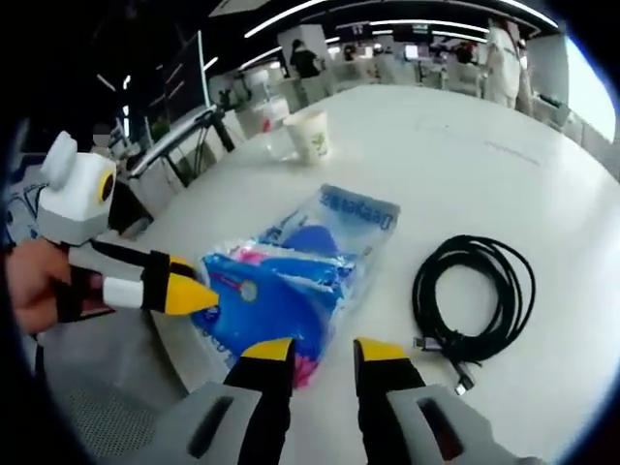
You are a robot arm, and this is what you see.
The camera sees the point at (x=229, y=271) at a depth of 15.6 centimeters.
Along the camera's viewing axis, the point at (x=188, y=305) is 12.9 centimeters out.
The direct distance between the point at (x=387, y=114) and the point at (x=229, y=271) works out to 50.4 centimeters.
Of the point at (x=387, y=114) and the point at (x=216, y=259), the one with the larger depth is the point at (x=387, y=114).
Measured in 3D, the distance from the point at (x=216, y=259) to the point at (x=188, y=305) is 4.8 centimeters.
